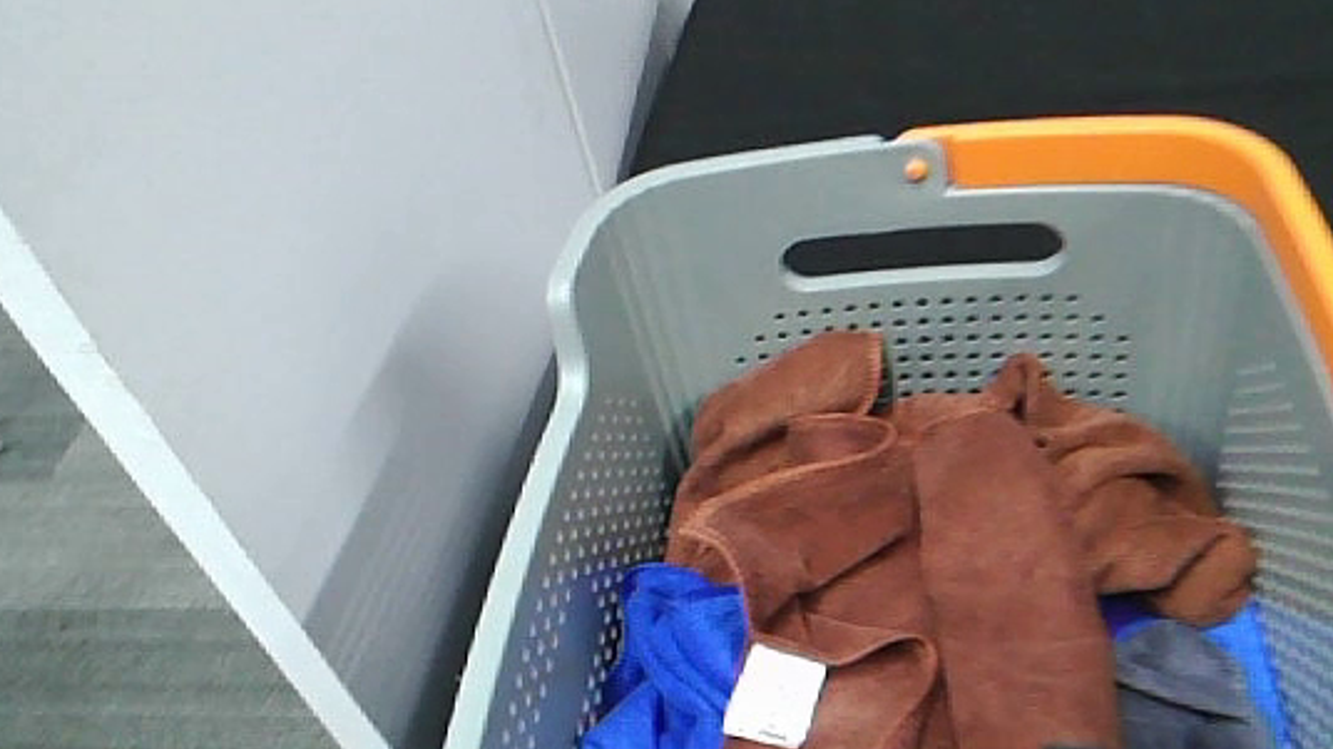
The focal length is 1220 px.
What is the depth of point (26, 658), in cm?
165.4
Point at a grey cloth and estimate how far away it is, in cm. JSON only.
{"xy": [1187, 725], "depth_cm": 42.8}
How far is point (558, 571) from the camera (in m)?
0.436
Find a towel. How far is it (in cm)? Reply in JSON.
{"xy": [928, 725], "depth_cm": 39.9}
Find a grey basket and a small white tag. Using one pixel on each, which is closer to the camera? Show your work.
Grey basket: pixel (690, 277), depth ≈ 52.1 cm
Small white tag: pixel (772, 700), depth ≈ 40.5 cm
Compare the depths: 40.5 < 52.1
Closer: small white tag
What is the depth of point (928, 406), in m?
0.541
